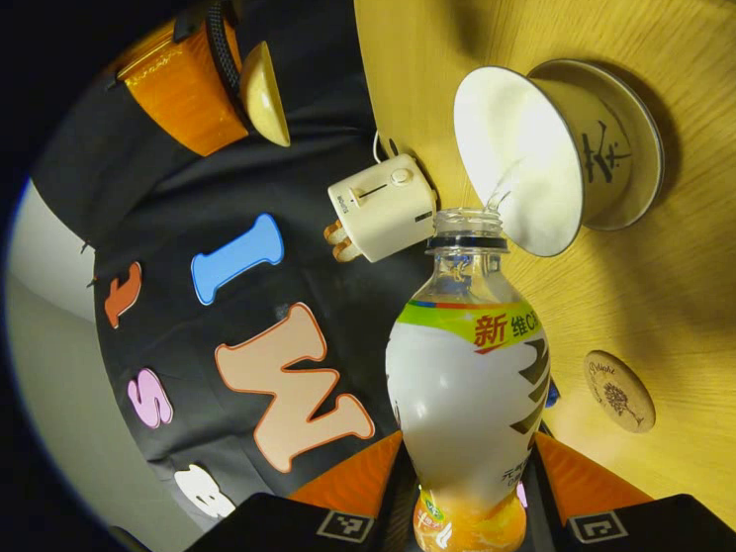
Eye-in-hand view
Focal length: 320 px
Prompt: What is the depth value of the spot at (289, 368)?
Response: 695 millimetres.

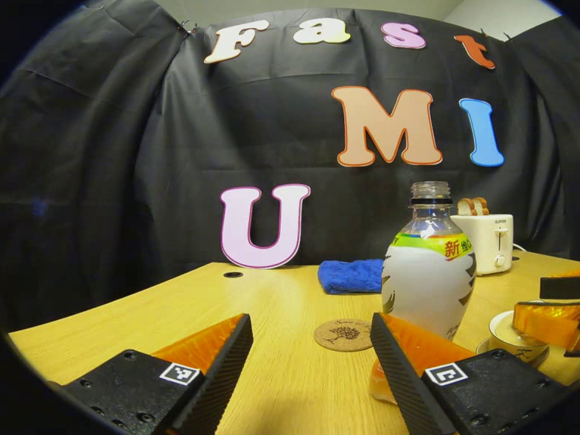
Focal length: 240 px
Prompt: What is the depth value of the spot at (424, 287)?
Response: 121 millimetres.

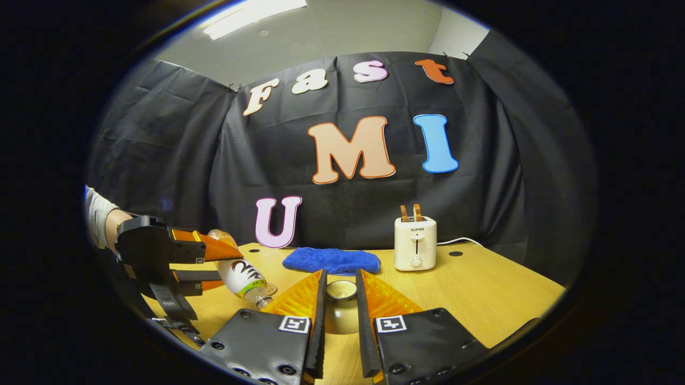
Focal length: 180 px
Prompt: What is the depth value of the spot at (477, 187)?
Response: 559 millimetres.

